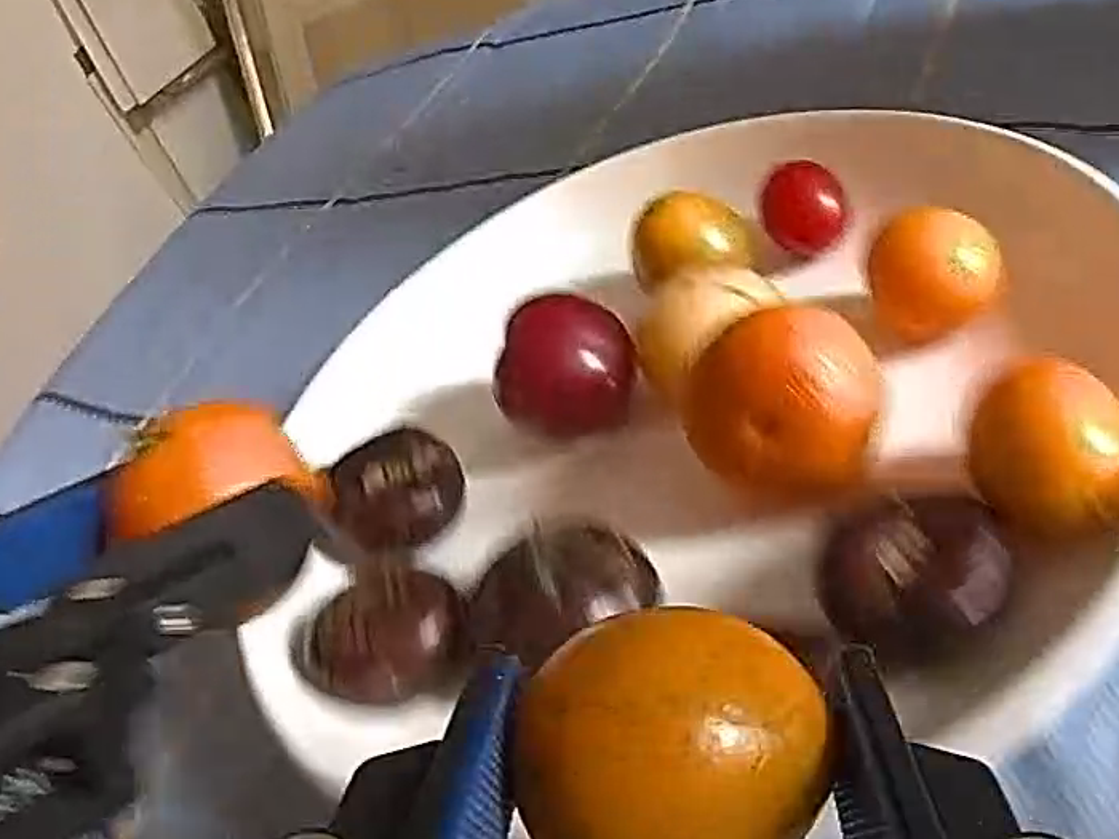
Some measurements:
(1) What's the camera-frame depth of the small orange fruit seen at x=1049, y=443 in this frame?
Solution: approx. 18.7 cm
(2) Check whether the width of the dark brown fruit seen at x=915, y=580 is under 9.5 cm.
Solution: yes
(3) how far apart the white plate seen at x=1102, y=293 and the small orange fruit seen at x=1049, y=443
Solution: approx. 6.8 cm
